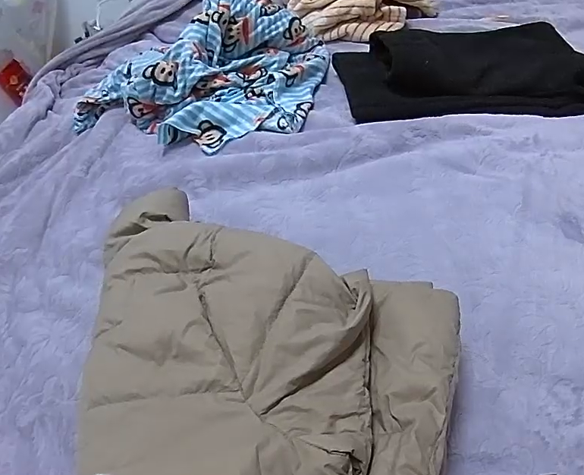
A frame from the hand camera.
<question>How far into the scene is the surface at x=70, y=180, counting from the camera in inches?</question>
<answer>30.0 in</answer>
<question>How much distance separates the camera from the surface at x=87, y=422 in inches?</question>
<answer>12.6 in</answer>
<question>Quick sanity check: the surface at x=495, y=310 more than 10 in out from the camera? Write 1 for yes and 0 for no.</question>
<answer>1</answer>
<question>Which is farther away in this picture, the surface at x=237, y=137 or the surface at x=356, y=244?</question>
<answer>The surface at x=237, y=137</answer>
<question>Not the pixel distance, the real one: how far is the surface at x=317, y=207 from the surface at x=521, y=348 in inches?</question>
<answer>11.8 in</answer>
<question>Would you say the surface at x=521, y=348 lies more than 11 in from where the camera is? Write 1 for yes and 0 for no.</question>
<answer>1</answer>
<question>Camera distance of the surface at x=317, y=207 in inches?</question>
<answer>23.1 in</answer>
